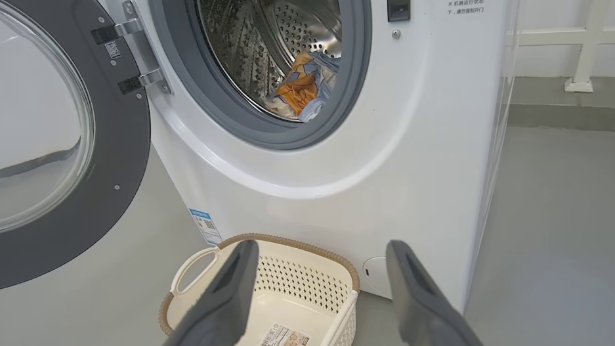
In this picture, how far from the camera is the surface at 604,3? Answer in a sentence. The camera is separated from the surface at 604,3 by 767 mm.
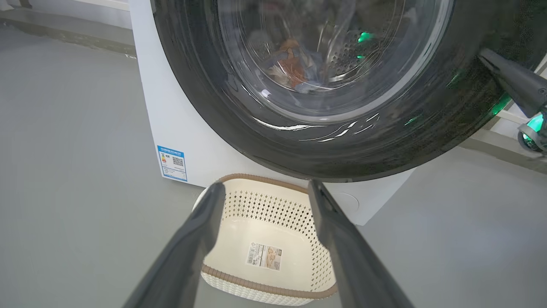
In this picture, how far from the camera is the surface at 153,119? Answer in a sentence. The camera is separated from the surface at 153,119 by 451 mm.
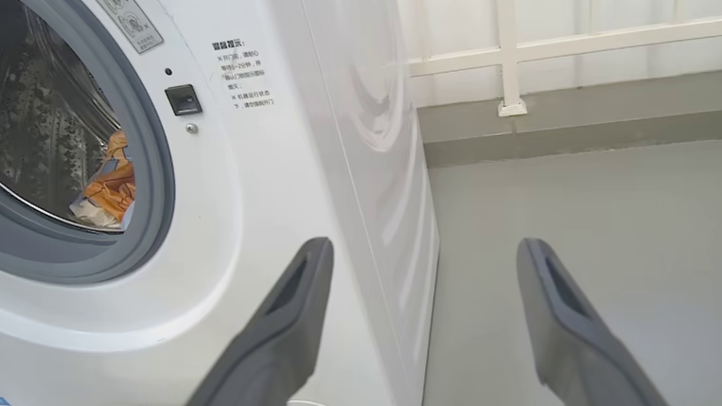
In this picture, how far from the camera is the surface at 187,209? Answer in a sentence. The camera is separated from the surface at 187,209 by 412 mm.
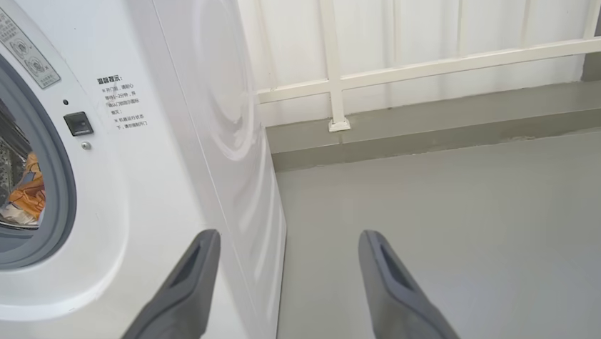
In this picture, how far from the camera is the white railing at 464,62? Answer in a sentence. The camera is separated from the white railing at 464,62 by 1067 mm.
